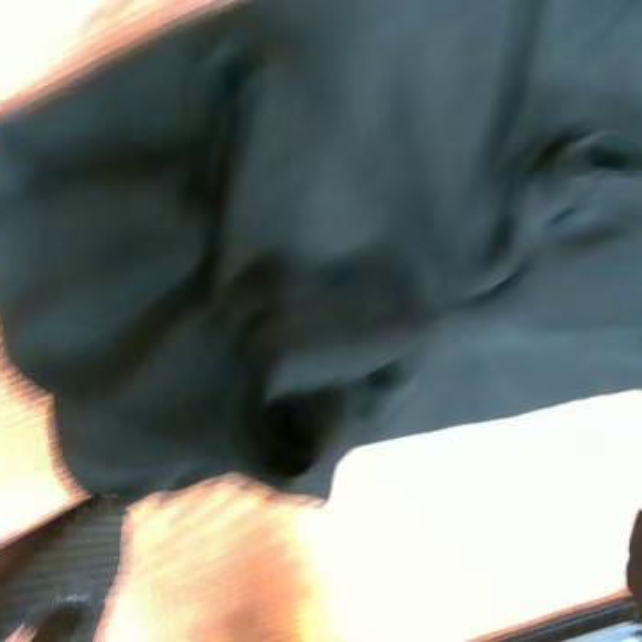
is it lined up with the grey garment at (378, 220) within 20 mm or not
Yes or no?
Yes.
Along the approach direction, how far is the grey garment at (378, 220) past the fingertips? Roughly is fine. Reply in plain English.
Something like 152 mm.
